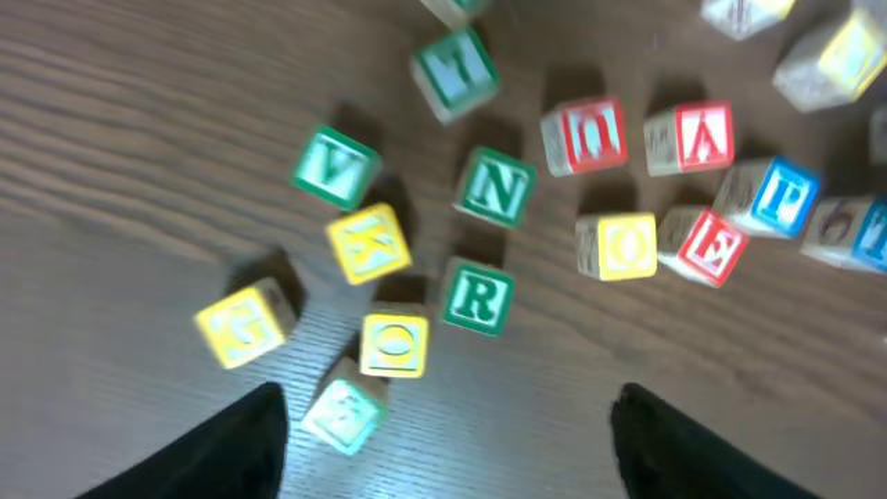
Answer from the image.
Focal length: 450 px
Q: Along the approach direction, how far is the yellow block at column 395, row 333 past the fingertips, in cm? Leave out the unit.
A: 10
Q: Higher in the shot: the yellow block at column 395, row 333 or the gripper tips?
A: the yellow block at column 395, row 333
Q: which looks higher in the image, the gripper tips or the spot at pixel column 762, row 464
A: the gripper tips
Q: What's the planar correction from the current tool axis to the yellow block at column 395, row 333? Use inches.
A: left: 1, then down: 2
